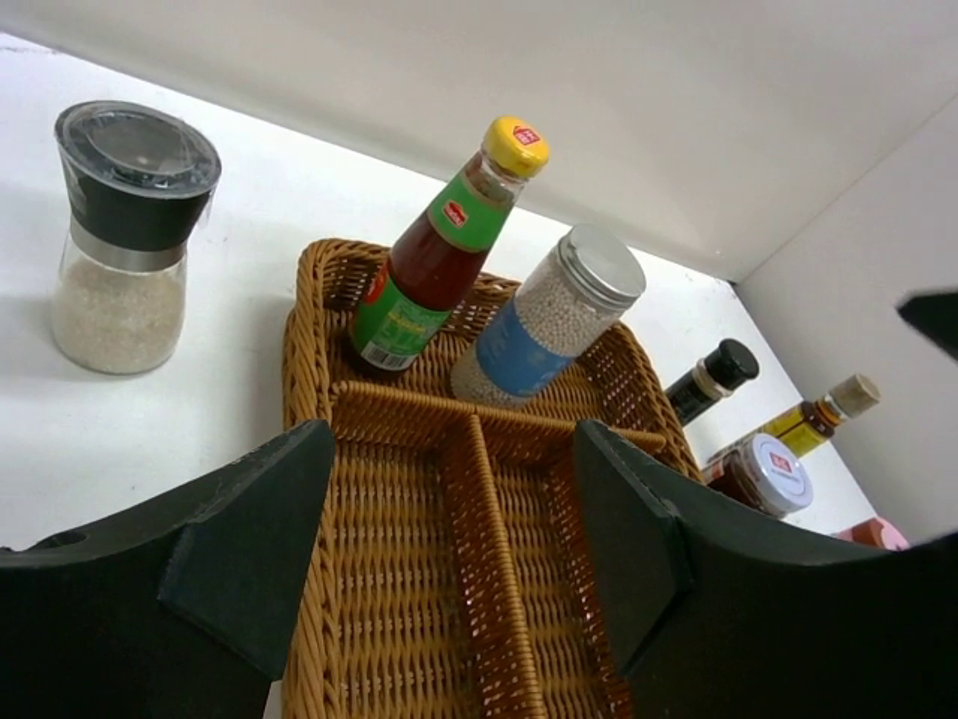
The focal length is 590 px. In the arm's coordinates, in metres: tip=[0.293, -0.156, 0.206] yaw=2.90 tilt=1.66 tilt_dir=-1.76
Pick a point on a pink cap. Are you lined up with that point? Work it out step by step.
Pink cap: pixel (876, 532)
Going straight down, the gripper lands at: (255, 656)
Offset right in the image: about 0.393 m
Offset up in the image: about 0.118 m
Image right, in the arm's axes = (cos(yaw), sin(yaw)) = (cos(2.90), sin(2.90)) = (-0.971, 0.239)
Image up, in the arm's axes = (-sin(yaw), cos(yaw)) = (-0.239, -0.971)
Move = offset right * image right + offset up * image up = 0.393 * (-0.971, 0.239) + 0.118 * (-0.239, -0.971) = (-0.410, -0.021) m
Target = tip + move = (0.293, -0.156) + (-0.410, -0.021) = (-0.117, -0.177) m
Distance to move = sqrt((-0.410)^2 + (-0.021)^2) = 0.411 m
Lined up (within 0.02 m)? 0.411 >= 0.02, so no
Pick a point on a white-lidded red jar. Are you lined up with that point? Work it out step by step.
White-lidded red jar: pixel (758, 474)
Going straight down, the gripper lands at: (255, 656)
Offset right in the image: about 0.299 m
Offset up in the image: about 0.147 m
Image right, in the arm's axes = (cos(yaw), sin(yaw)) = (cos(2.90), sin(2.90)) = (-0.971, 0.239)
Image up, in the arm's axes = (-sin(yaw), cos(yaw)) = (-0.239, -0.971)
Move = offset right * image right + offset up * image up = 0.299 * (-0.971, 0.239) + 0.147 * (-0.239, -0.971) = (-0.325, -0.071) m
Target = tip + move = (0.293, -0.156) + (-0.325, -0.071) = (-0.032, -0.227) m
Distance to move = sqrt((-0.325)^2 + (-0.071)^2) = 0.333 m
Lined up (within 0.02 m)? 0.333 >= 0.02, so no
